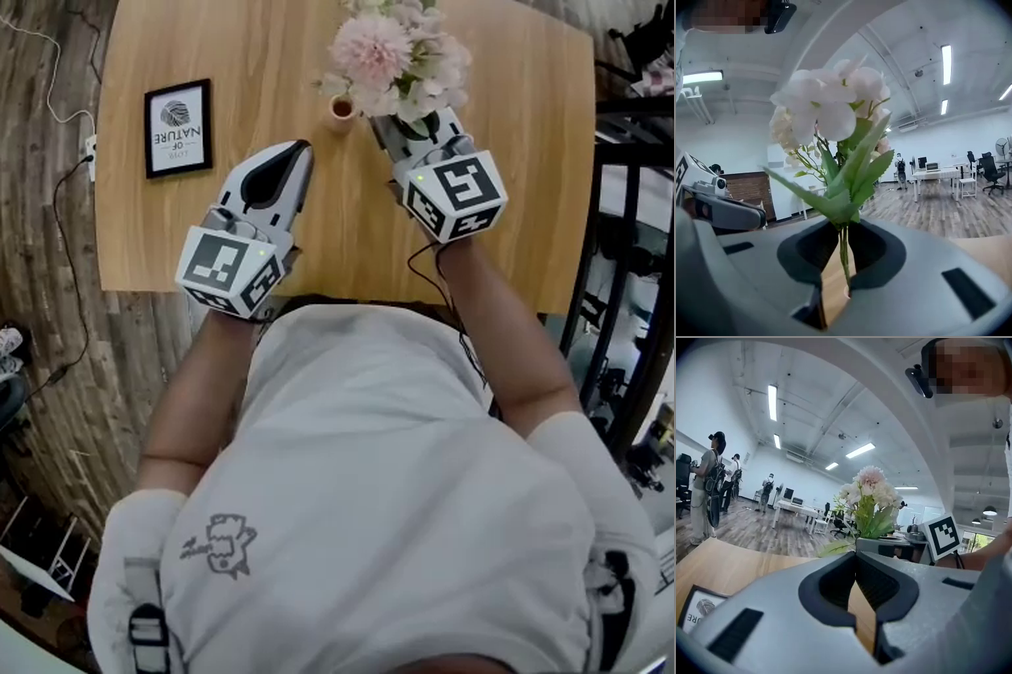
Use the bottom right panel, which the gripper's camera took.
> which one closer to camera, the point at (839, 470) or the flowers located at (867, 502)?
The flowers located at (867, 502).
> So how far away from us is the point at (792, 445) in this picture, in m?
Roughly 4.245 metres.
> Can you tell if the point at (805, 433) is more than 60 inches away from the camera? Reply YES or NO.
YES.
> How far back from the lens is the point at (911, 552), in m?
Roughly 0.140 metres.
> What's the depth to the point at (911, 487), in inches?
Roughly 151.2 inches.
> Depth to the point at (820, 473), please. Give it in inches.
Roughly 215.3 inches.
